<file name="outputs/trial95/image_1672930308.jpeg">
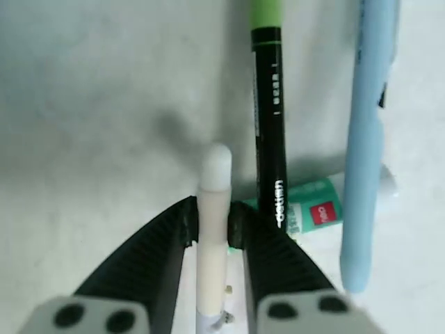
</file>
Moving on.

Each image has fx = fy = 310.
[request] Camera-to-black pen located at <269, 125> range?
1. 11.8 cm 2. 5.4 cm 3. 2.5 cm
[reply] 1
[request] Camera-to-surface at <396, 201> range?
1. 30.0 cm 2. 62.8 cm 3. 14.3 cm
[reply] 3
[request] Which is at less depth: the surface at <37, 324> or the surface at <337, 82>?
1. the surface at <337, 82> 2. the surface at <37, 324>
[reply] 2
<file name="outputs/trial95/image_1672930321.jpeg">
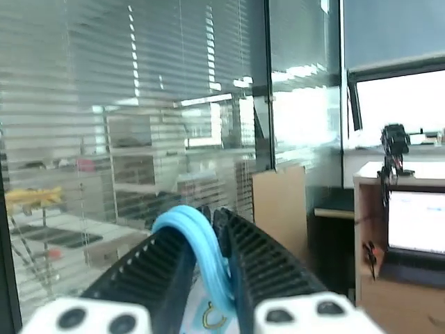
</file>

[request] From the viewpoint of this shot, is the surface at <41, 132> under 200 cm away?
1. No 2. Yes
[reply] 2
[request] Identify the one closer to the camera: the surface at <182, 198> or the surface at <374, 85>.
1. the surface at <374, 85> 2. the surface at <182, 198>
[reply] 2
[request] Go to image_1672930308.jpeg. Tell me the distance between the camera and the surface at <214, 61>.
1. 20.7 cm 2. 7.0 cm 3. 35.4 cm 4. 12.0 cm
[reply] 4
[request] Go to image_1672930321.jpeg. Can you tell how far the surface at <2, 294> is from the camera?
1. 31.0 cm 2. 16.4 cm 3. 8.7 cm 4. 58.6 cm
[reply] 4
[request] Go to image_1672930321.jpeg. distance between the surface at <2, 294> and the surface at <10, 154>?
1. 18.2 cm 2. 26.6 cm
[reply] 2
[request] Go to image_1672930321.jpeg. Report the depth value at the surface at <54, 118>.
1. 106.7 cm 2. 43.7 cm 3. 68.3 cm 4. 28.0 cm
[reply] 3
